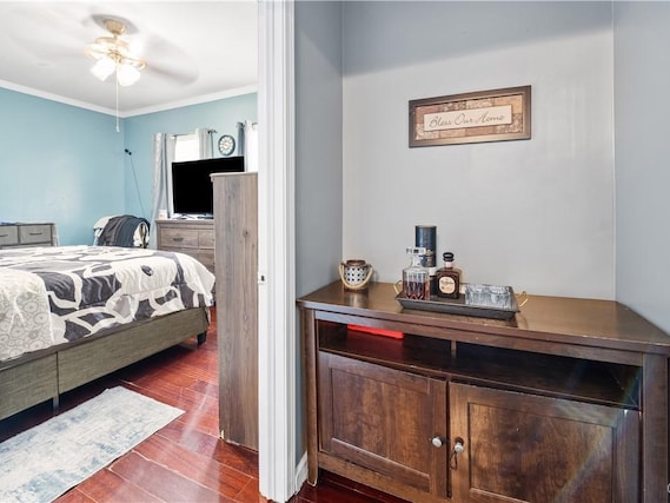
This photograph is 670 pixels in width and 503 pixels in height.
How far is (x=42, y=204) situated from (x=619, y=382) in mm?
5740

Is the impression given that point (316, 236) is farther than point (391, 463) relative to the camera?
Yes

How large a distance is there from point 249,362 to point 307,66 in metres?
1.31

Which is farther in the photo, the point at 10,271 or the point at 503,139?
the point at 10,271

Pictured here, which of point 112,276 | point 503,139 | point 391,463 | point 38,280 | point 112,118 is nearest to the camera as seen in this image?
point 391,463

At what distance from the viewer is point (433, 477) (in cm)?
117

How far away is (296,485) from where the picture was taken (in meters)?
1.38

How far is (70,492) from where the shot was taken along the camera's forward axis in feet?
4.51

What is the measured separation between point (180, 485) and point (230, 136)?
3853 mm

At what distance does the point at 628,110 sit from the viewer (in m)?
1.18

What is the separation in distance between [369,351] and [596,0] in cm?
159

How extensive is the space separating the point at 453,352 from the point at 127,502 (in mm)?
1340

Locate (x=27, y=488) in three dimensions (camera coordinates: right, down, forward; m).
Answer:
(-1.19, 0.92, 1.38)

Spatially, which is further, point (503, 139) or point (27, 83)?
point (27, 83)

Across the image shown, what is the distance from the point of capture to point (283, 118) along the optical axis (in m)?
1.26

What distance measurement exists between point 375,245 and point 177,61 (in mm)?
3045

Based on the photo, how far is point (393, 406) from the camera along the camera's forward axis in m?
1.22

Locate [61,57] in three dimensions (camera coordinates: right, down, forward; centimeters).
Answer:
(-262, -186, 340)

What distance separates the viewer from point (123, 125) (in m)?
5.23

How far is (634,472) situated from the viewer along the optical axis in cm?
94

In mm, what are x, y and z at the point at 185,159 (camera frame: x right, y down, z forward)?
(-2034, -1249, 4819)

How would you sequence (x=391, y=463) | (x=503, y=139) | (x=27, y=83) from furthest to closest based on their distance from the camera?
(x=27, y=83) > (x=503, y=139) > (x=391, y=463)

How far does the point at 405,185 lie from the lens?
1.68 m
